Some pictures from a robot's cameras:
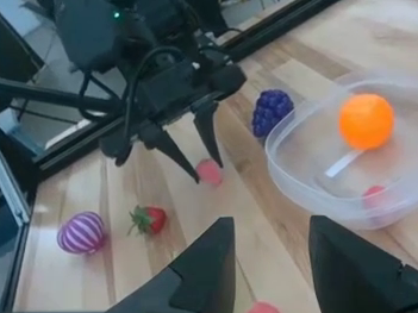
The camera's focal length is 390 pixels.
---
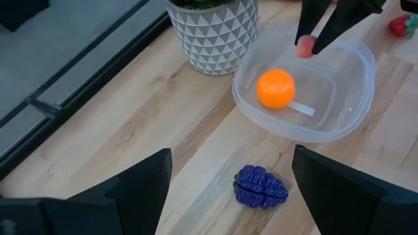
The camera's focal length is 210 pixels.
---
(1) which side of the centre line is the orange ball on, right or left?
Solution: right
